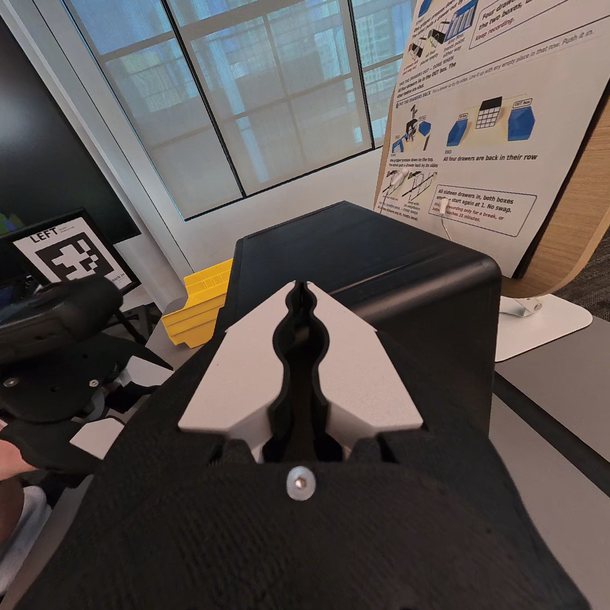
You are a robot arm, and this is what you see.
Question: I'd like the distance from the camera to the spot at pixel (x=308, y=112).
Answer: 262 cm

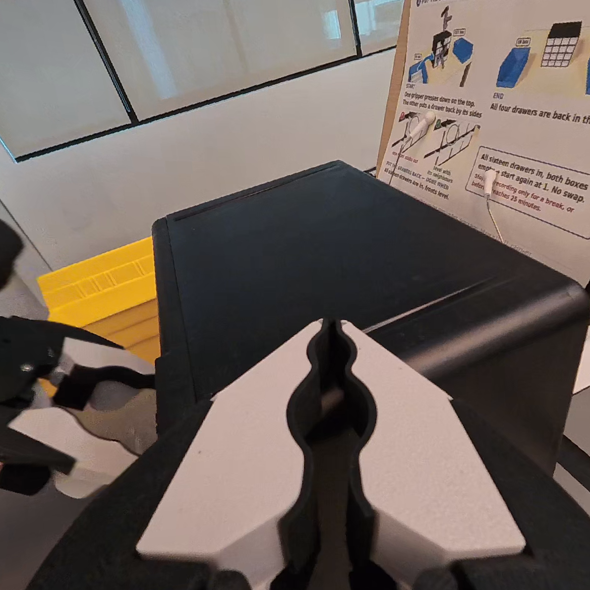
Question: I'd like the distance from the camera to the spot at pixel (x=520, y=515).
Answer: 6 cm

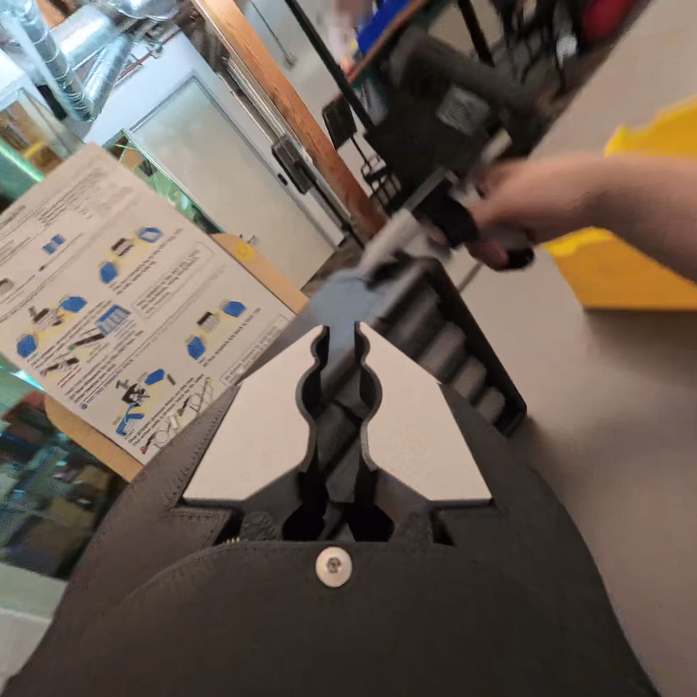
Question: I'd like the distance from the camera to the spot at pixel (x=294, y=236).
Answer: 409 cm

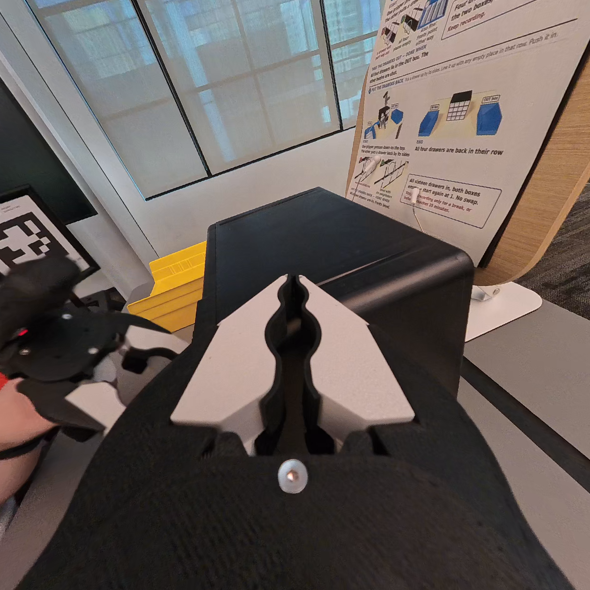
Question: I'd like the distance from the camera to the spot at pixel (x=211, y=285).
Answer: 19 cm

